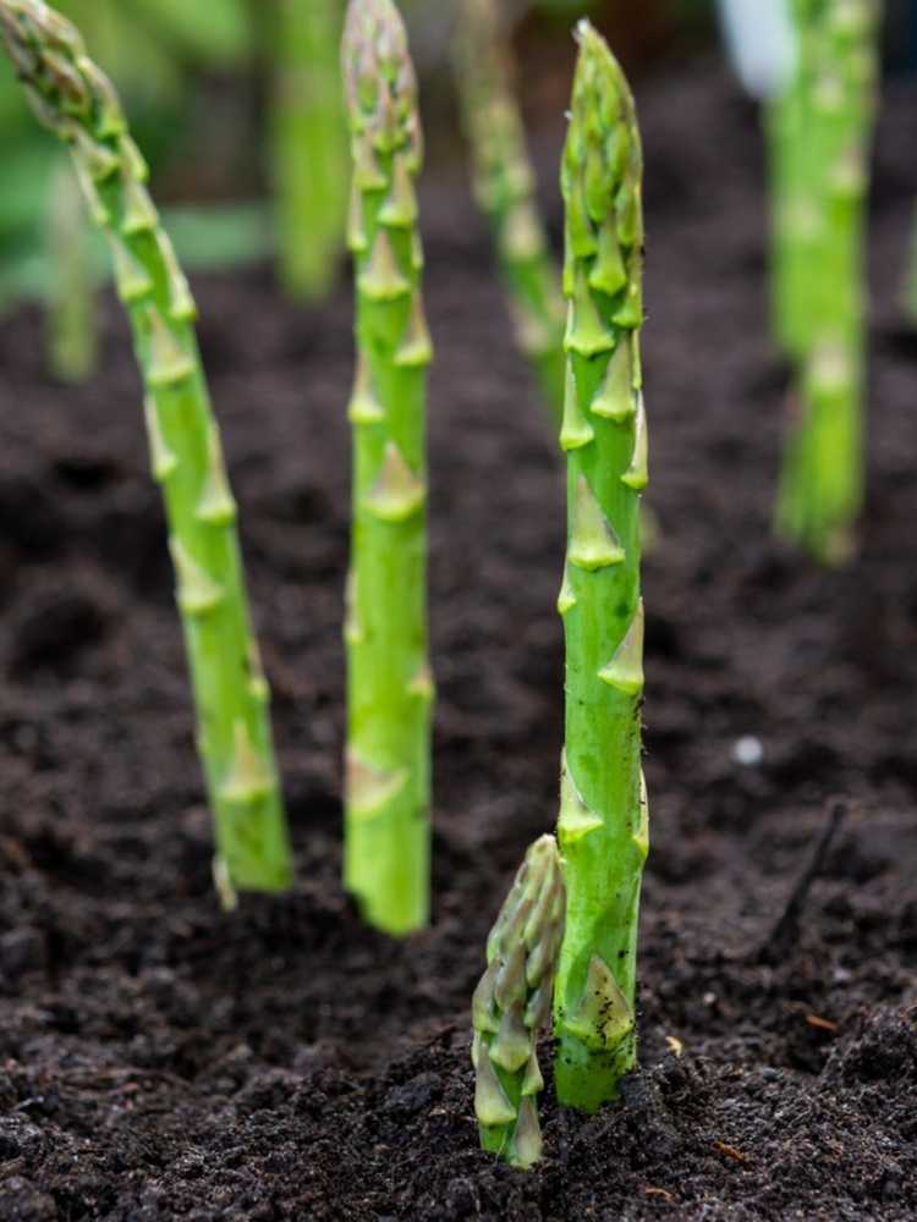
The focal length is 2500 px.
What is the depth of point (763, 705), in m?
0.589
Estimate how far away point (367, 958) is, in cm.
47.0
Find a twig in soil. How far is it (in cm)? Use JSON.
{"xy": [802, 890], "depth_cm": 44.6}
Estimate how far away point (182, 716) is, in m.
0.584
